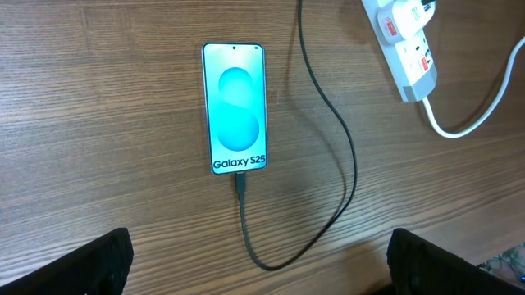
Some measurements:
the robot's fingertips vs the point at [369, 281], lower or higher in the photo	higher
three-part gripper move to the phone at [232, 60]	3.3cm left, 3.1cm up and 23.5cm forward
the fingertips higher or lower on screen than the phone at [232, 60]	lower
